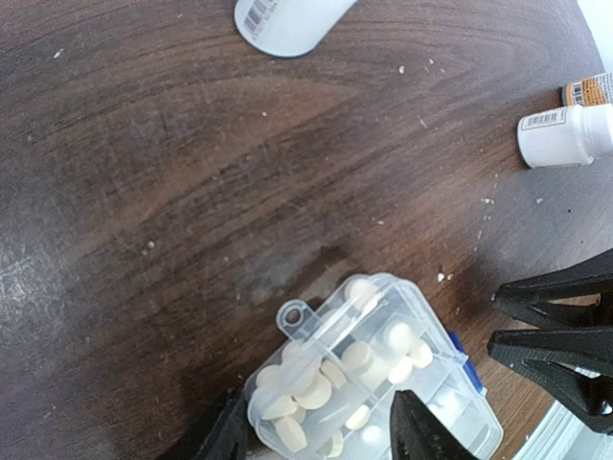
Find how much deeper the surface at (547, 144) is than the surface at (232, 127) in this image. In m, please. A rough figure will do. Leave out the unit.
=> 0.05
